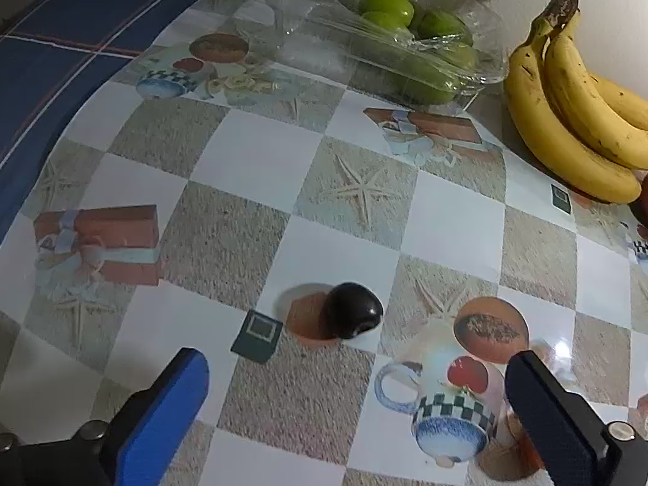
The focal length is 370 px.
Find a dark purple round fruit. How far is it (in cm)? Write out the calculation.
Location: (349, 310)
Edges: (322, 321), (376, 297)
Apparent size = √((376 - 322)² + (321 - 297)²) = 59 px
Real size ≈ 2.9 cm
Depth = focal length × real size / apparent size = 370 × 2.9 / 59 = 18.2 cm
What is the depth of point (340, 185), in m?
0.226
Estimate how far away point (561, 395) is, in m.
0.081
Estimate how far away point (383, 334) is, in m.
0.195
